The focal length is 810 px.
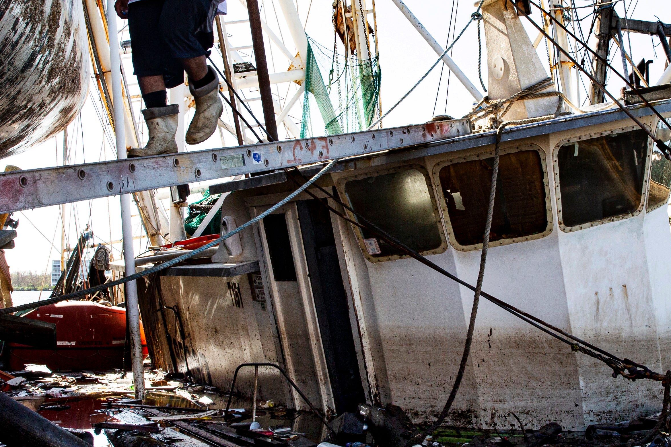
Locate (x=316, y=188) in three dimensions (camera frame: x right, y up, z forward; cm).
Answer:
(-18, 37, 860)

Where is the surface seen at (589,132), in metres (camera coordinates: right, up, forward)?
(2.39, 0.85, 7.36)

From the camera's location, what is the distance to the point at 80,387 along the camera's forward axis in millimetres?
13423

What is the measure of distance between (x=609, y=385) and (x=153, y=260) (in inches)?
284

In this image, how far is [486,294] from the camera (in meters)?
6.86

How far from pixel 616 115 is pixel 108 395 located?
8473mm

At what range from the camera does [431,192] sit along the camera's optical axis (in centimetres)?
781

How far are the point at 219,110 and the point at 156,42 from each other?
0.53 metres

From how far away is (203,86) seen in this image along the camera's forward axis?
181 inches

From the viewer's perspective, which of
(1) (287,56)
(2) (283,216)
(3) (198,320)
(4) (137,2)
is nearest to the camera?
(4) (137,2)

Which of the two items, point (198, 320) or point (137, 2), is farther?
point (198, 320)

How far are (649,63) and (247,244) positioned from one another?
9680mm

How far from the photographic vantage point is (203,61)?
4568 mm

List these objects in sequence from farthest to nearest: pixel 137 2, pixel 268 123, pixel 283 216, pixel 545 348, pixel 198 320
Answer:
pixel 198 320
pixel 283 216
pixel 545 348
pixel 268 123
pixel 137 2

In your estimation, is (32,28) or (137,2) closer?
(137,2)

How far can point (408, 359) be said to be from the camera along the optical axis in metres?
8.37

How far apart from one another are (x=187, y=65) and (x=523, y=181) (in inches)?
155

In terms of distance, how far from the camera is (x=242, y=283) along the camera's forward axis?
10.6m

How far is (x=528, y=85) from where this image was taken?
306 inches

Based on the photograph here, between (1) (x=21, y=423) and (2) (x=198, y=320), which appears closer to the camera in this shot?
(1) (x=21, y=423)

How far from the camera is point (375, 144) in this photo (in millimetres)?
6238

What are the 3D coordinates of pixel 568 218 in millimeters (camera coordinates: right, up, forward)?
(2238, 50, 7551)

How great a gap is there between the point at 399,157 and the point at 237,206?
2850 millimetres
